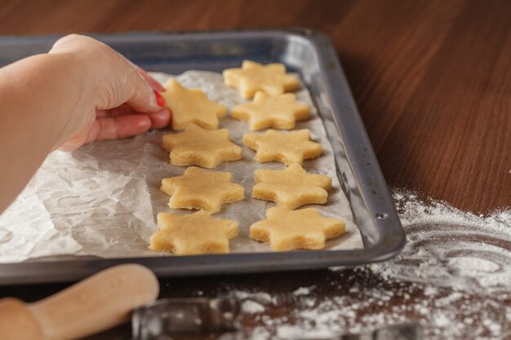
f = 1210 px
### How far does pixel <428, 187> sit from the star-shaped cookie dough at <295, 229>, in centimetres? Format: JSON
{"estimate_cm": 12.3}

### At what distance from the camera does the star-shaped cookie dough at <295, 229> appear, in centimetres? Format: JSON
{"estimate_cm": 79.9}

### depth of pixel <66, 204>
(in centimetres) Format: JSON
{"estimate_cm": 83.2}

### Looking at this photo, what's the depth of pixel <428, 187>, in centimetres? Format: JSON
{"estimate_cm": 86.8}

### Say the depth of pixel <86, 225>. (in centimetres) Format: JSON
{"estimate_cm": 80.8}

### the depth at pixel <114, 64>, in centimetres? Format: JSON
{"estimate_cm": 86.0}

### Please determine how far apart pixel <66, 204> and pixel <114, 64> are. (in centimetres) Format: JSON
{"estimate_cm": 10.7}

